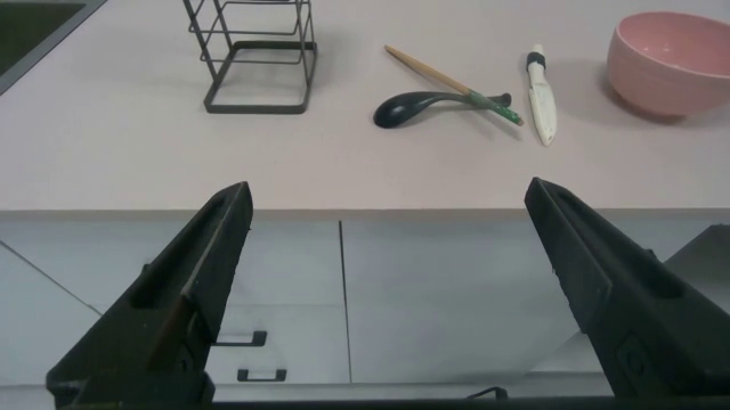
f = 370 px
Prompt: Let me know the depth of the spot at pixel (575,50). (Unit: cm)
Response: 54.2 cm.

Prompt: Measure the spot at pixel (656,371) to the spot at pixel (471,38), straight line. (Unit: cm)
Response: 56.9 cm.

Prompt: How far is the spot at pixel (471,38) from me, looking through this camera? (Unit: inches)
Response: 21.7 in.

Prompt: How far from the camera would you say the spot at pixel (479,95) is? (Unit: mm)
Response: 408 mm.

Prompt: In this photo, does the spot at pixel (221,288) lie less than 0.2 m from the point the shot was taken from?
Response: Yes.

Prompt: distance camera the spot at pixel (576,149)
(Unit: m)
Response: 0.389 m.

